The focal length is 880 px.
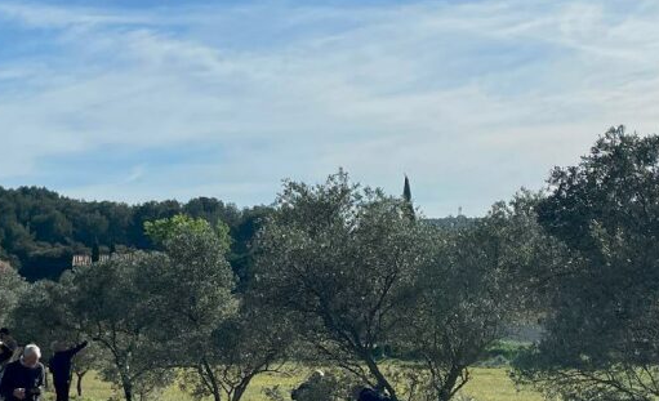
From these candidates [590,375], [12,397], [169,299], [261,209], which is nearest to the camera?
[590,375]

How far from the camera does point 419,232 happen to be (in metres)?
17.3

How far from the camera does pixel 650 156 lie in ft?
38.2

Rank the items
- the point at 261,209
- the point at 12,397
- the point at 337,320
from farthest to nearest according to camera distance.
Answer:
the point at 261,209 > the point at 337,320 > the point at 12,397

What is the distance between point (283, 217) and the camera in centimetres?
1934

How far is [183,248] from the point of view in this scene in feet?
90.8

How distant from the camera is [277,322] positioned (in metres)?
17.2

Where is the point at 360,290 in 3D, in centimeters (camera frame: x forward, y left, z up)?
(1656, -58, -170)

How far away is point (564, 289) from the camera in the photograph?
12133 mm

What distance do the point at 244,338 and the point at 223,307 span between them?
7786mm

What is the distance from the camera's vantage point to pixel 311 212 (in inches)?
737

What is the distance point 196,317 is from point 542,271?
15716mm

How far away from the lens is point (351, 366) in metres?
16.9

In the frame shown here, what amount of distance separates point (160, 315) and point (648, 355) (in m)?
18.6

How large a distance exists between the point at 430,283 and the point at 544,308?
2.84 metres

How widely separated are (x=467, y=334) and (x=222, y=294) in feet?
41.0

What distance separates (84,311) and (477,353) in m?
23.3

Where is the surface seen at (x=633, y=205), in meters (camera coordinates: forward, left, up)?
(11.57, -4.01, -0.07)

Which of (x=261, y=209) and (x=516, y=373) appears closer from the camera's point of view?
(x=516, y=373)

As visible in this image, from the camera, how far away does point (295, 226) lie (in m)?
18.6

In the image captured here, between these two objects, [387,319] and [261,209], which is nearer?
[387,319]

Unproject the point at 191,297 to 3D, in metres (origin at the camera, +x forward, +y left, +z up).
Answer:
(27.02, 4.24, -2.97)

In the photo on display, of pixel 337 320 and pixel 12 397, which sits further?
pixel 337 320
